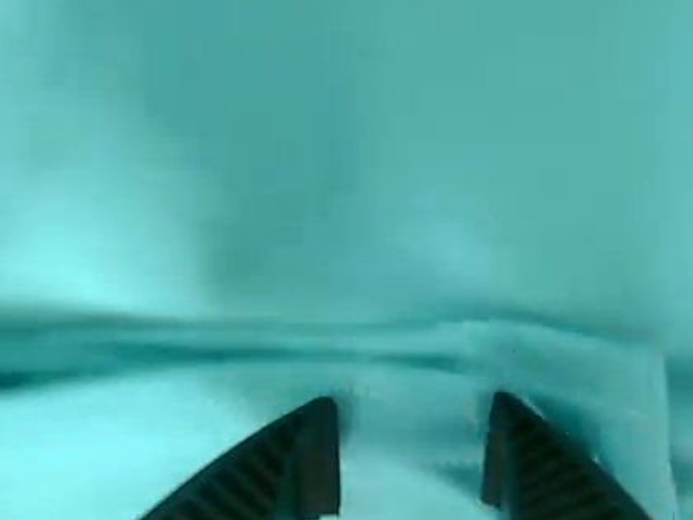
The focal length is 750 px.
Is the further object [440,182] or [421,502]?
[421,502]

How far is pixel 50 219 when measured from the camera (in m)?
0.11

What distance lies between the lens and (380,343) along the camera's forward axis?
12.1 cm

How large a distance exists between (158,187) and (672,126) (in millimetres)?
75

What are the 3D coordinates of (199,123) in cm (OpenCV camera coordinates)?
(-2.1, -1.9, 10.8)

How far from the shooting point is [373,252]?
0.12 metres

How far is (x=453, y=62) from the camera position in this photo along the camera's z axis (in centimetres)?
10.5

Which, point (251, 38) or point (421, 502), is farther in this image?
point (421, 502)

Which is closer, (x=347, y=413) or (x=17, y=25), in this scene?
(x=17, y=25)

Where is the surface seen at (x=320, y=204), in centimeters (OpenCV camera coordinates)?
(-0.4, -0.8, 11.3)

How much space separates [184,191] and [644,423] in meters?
0.08

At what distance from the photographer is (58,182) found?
112mm

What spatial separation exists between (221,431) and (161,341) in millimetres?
18

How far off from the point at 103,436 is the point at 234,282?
0.114 ft

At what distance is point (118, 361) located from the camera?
121mm

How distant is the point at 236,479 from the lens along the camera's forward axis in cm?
10.7

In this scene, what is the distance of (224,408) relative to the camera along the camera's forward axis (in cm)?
12.3

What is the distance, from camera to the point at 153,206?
0.368 feet

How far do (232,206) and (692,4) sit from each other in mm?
69

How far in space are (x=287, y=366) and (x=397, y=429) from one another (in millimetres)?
22

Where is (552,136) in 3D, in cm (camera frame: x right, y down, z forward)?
(3.0, -1.8, 10.8)
